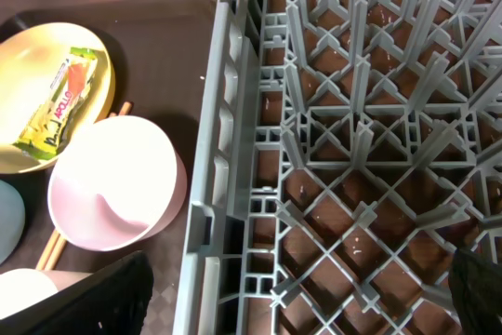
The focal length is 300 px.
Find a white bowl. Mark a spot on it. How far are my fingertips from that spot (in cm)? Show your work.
Where the fingertips would meet: at (294, 276), depth ≈ 9.5 cm
White bowl: at (116, 181), depth ≈ 30.0 cm
Ahead = object depth - fingertip depth = 30.0 - 9.5 = 20.5 cm
Right of the fingertips ≈ -17.8 cm
Down from the fingertips ≈ -1.9 cm
Distance = √(ahead² + right² + down²) = √(20.5² + (-17.8)² + (-1.9)²) = 27.2 cm
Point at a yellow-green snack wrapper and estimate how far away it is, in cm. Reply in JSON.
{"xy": [59, 103], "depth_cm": 32.8}
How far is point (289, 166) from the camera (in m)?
0.281
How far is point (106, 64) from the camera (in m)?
0.337
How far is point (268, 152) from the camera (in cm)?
29.7
